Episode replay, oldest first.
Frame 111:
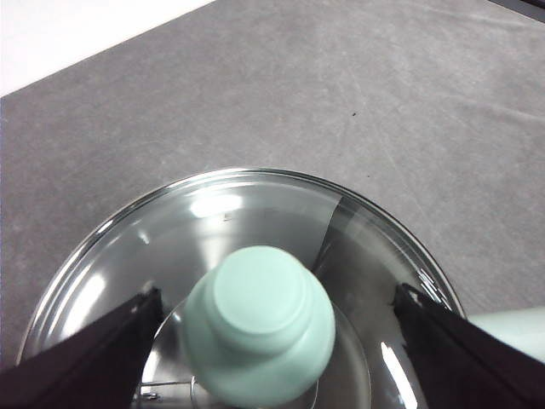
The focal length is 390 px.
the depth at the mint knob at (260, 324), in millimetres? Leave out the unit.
105
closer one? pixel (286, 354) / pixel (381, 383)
pixel (286, 354)
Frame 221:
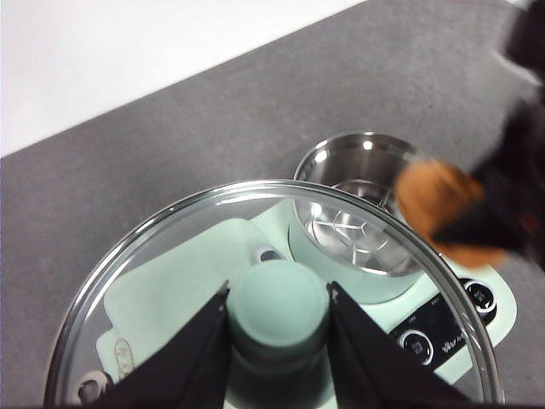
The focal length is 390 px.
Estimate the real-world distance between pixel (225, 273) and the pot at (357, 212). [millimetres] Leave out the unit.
66
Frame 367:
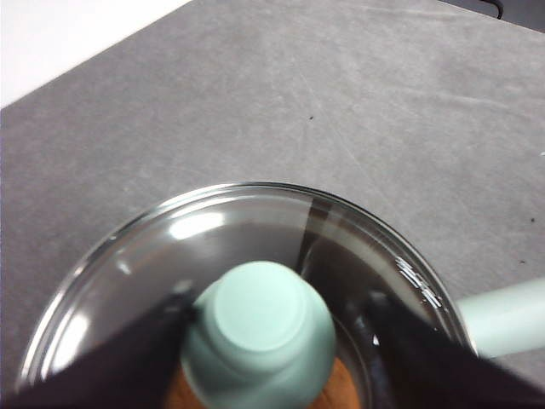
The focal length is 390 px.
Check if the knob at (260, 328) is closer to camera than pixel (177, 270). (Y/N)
Y
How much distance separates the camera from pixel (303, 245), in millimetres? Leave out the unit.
178
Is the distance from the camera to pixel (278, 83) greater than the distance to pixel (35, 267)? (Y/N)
Y
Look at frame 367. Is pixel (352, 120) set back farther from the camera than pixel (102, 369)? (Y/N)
Y
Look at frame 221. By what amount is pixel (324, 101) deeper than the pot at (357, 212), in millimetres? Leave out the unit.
447
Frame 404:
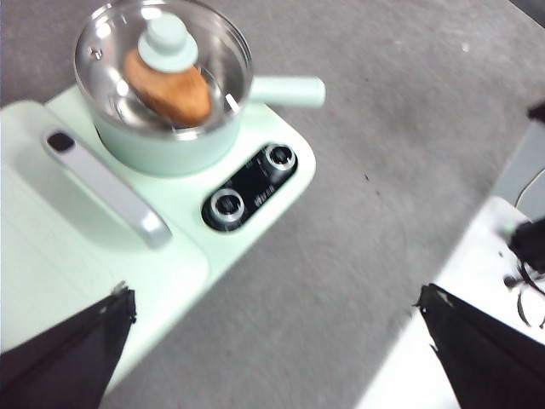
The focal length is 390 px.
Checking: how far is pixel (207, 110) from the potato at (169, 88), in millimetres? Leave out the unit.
43
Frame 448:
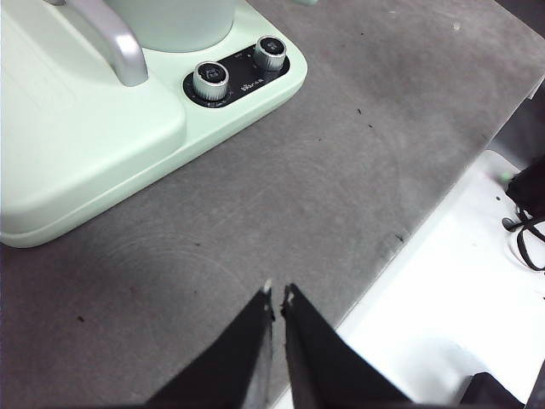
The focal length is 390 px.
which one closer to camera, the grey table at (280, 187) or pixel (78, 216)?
pixel (78, 216)
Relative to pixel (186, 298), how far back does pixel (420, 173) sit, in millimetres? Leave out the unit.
151
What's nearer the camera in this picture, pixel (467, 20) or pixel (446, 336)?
pixel (446, 336)
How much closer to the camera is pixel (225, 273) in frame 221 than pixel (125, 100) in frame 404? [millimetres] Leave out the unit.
189
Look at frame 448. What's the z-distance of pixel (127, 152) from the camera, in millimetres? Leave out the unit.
290
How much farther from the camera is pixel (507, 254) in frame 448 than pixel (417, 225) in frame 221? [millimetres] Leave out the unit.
180
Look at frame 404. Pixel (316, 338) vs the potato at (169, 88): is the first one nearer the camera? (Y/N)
N
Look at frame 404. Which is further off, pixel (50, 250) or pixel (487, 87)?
pixel (487, 87)
